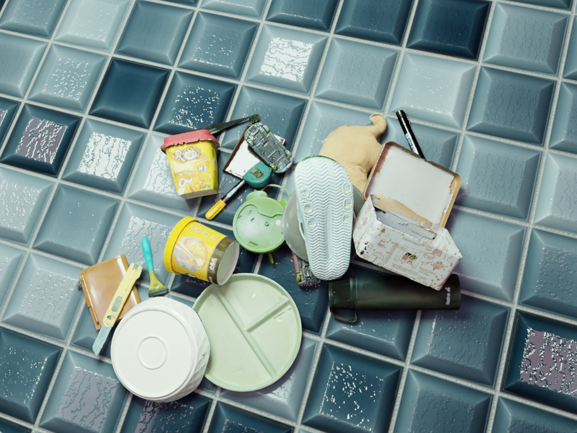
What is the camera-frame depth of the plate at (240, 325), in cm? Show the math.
Opposite edges: (247, 273), (247, 392)
Real size across the line of sight ≈ 23.5 cm
Size in pixels = 392 − 273 = 119 px
Focal length ≈ 550 px
Depth = focal length × real size / size in pixels = 550 × 23.5 / 119 = 108.6 cm
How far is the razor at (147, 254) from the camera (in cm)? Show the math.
Opposite edges: (145, 235), (154, 297)
Real size across the line of sight ≈ 13.0 cm
Size in pixels = √((154 − 145)² + (297 − 235)²) = 63 px
Depth = focal length × real size / size in pixels = 550 × 13.0 / 63 = 113.5 cm
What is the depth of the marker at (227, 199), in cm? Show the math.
Opposite edges: (245, 180), (206, 219)
Real size across the line of sight ≈ 11.6 cm
Size in pixels = √((245 − 206)² + (219 − 180)²) = 55 px
Depth = focal length × real size / size in pixels = 550 × 11.6 / 55 = 116.0 cm
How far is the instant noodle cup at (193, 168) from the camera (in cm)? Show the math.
Opposite edges: (190, 131), (190, 198)
Real size across the line of sight ≈ 14.2 cm
Size in pixels = 198 − 131 = 67 px
Depth = focal length × real size / size in pixels = 550 × 14.2 / 67 = 116.6 cm
